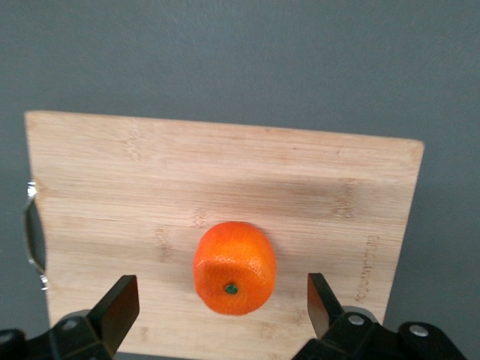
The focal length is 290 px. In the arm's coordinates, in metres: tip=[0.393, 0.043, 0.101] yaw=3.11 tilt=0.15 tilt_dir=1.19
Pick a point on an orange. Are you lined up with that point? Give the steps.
Orange: pixel (234, 260)
Where the gripper would land: (231, 254)
Gap right in the picture ≈ 0.003 m
Gap up in the picture ≈ -0.004 m
Picture right, in the arm's axes = (cos(yaw), sin(yaw)) = (cos(3.11), sin(3.11)) = (-1.000, 0.032)
Picture up, in the arm's axes = (-sin(yaw), cos(yaw)) = (-0.032, -1.000)
Move = gap right × picture right + gap up × picture up = 0.003 × (-1.000, 0.032) + (-0.004) × (-0.032, -1.000) = (-0.003, 0.004) m
Target = tip + move = (0.393, 0.043) + (-0.003, 0.004) = (0.390, 0.047) m
Distance to move = √((-0.003)² + 0.004²) = 0.005 m
Lined up (within 0.02 m)? 0.005 < 0.02, so yes
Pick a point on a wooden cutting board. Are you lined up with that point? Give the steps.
Wooden cutting board: pixel (132, 189)
Where the gripper would land: (231, 254)
Gap right in the picture ≈ -0.090 m
Gap up in the picture ≈ 0.036 m
Picture right, in the arm's axes = (cos(yaw), sin(yaw)) = (cos(3.11), sin(3.11)) = (-1.000, 0.032)
Picture up, in the arm's axes = (-sin(yaw), cos(yaw)) = (-0.032, -1.000)
Move = gap right × picture right + gap up × picture up = -0.090 × (-1.000, 0.032) + 0.036 × (-0.032, -1.000) = (0.089, -0.039) m
Target = tip + move = (0.393, 0.043) + (0.089, -0.039) = (0.482, 0.004) m
Distance to move = √(0.089² + (-0.039)²) = 0.097 m
Lined up (within 0.02 m)? 0.097 ≥ 0.02, so no
